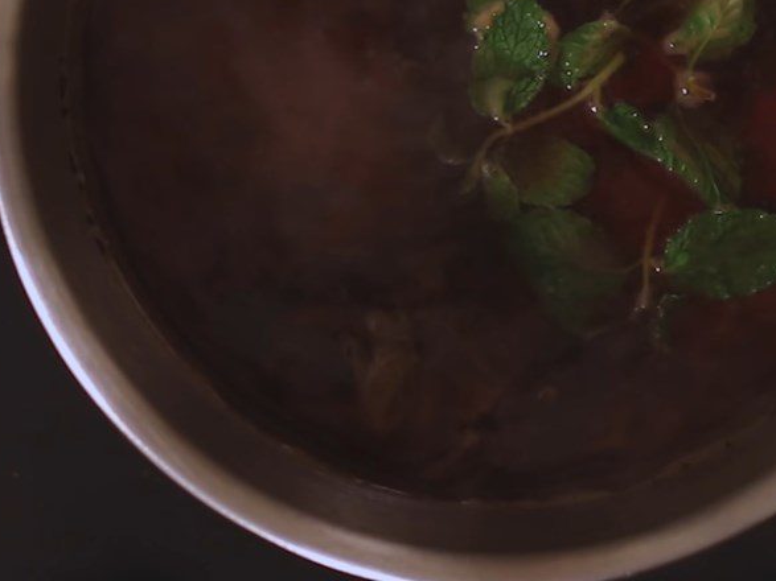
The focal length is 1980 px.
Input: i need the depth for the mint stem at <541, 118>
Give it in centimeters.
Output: 37.3cm, roughly.
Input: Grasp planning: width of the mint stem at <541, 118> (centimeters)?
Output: About 0.2cm.
